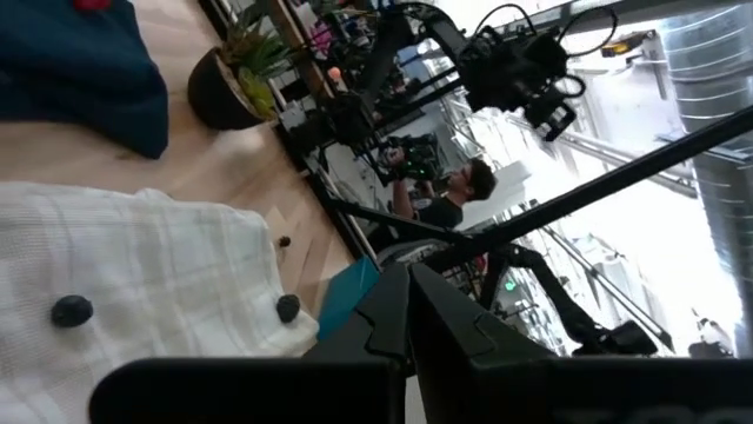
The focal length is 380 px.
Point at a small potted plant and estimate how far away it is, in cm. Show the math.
Position in the image: (231, 99)
Edges: (206, 124), (281, 41)
Span in the image = sqrt((281 - 206)**2 + (124 - 41)**2) = 112 px
Physical span ~ 14.3 cm
Distance = focal length * physical span / span in the image = 380 * 14.3 / 112 = 48.5 cm
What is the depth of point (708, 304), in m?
3.088
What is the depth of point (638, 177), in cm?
71.9
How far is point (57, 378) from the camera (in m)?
0.164
